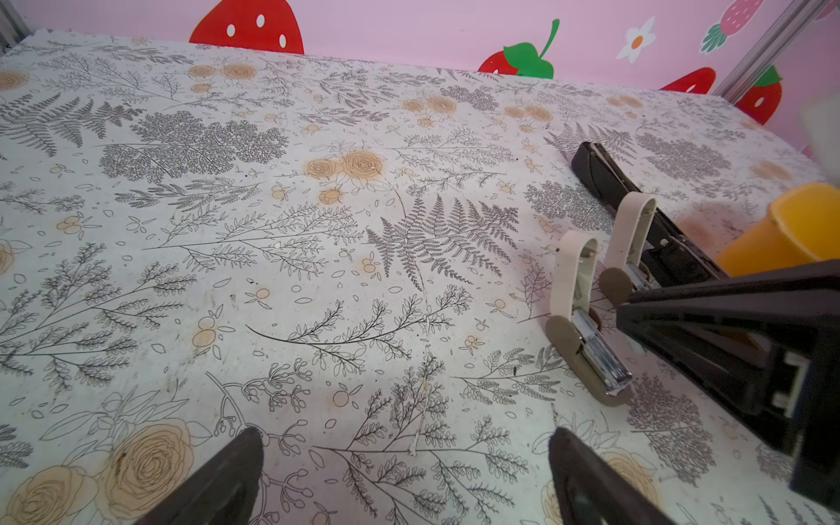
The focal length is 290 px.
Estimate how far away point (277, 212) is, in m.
0.251
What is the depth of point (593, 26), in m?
0.491
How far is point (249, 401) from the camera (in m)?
0.170
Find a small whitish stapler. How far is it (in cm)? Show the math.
Position in the image: (575, 337)
Edges: (559, 241), (601, 403)
Apparent size = √((601 - 559)² + (403 - 241)²) = 167 px
Real size ≈ 10.6 cm
Distance from the camera = focal length × real size / apparent size = 290 × 10.6 / 167 = 18.4 cm
